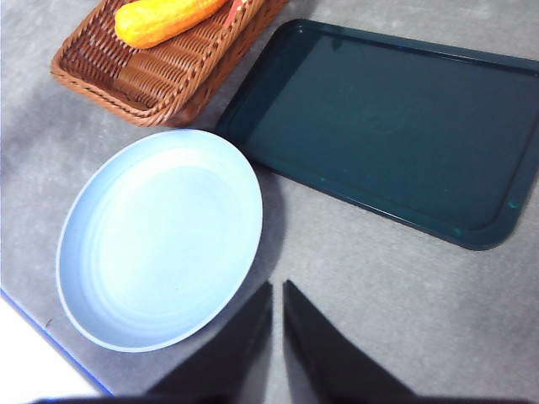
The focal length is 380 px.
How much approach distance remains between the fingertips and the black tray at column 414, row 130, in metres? Roughly 0.203 m ahead of the tips.
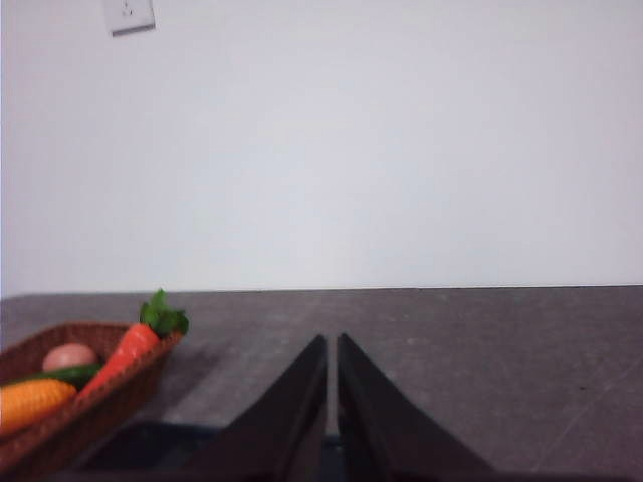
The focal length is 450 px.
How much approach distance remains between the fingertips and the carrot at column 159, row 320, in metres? Roughly 0.335 m ahead of the tips.
